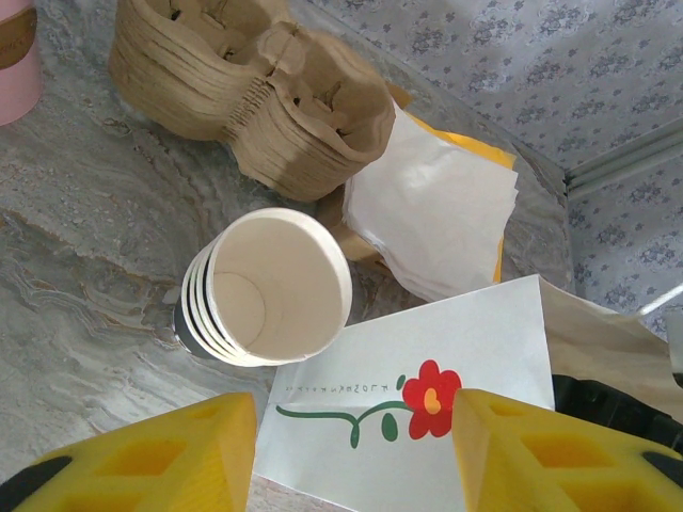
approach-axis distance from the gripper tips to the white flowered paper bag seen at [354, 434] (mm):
107
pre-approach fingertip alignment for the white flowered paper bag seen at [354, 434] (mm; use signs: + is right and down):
(2, 128)
